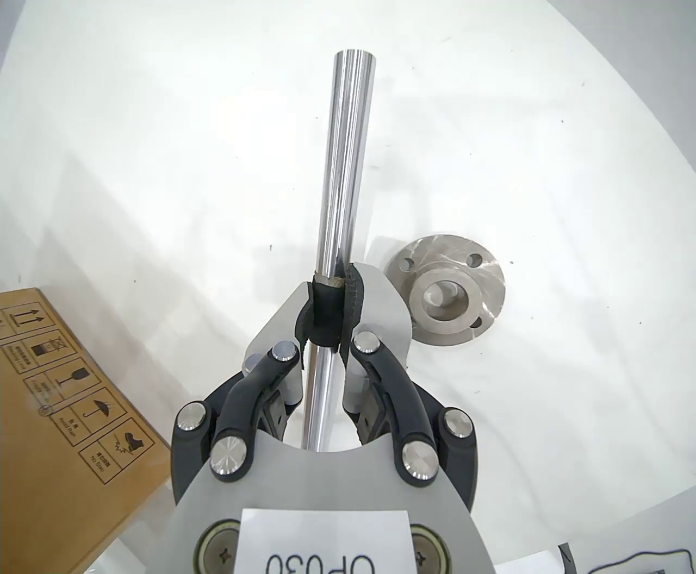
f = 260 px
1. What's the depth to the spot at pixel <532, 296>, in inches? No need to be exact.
5 inches.
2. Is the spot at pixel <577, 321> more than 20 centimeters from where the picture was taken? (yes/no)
No.
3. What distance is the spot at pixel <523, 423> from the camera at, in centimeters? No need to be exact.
13 centimeters.
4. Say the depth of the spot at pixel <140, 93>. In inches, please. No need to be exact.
6 inches.
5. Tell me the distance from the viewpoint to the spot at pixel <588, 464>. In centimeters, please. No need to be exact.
12 centimeters.
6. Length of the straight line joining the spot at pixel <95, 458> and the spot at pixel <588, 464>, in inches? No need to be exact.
13 inches.
